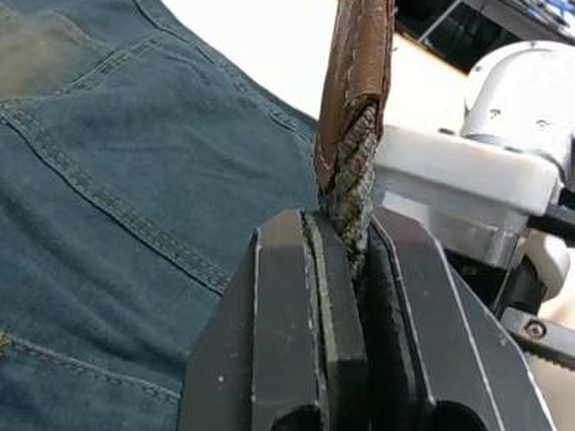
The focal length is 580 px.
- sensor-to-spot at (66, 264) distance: 24 cm
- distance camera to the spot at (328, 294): 7 cm
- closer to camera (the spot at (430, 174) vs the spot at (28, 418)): the spot at (430, 174)
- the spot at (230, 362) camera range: 6 cm
